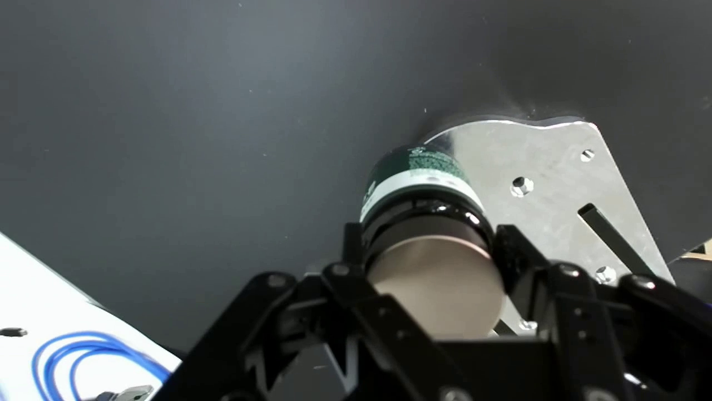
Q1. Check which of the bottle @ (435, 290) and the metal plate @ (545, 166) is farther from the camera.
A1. metal plate

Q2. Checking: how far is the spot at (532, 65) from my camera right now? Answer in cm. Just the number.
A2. 27.4

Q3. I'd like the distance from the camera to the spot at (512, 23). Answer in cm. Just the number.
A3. 26.5

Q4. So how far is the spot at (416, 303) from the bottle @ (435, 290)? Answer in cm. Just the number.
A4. 0.9

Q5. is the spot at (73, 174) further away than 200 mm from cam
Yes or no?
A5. yes

